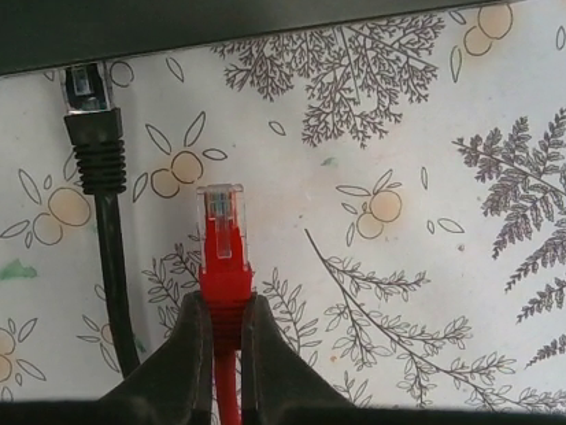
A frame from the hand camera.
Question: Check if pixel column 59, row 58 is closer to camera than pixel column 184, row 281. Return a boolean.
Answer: True

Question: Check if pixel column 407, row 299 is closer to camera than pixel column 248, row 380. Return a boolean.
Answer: False

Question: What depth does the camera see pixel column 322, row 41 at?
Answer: 15.2 centimeters.

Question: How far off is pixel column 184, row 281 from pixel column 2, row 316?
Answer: 5.9 centimeters.

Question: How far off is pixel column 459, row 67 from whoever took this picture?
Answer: 15.9 centimeters.

